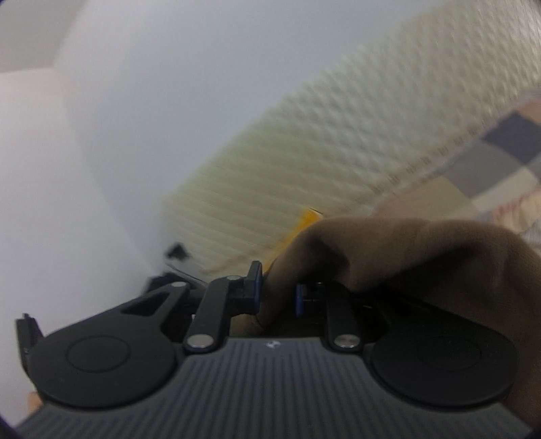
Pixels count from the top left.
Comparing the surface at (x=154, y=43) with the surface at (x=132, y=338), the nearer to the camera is the surface at (x=132, y=338).
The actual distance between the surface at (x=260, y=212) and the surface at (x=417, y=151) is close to 60 centimetres.
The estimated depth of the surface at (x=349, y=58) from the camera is 69 centimetres.
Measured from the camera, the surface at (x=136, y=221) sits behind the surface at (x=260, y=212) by 33 centimetres.
